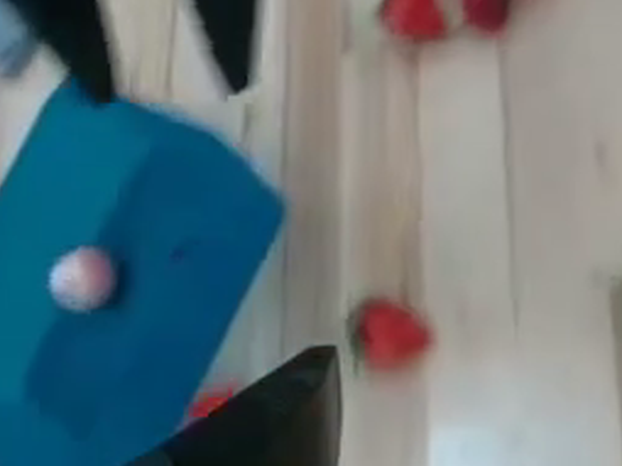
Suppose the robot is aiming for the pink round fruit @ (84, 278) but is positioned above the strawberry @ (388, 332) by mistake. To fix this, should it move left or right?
left
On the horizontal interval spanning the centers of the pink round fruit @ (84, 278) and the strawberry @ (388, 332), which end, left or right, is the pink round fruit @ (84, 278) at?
left
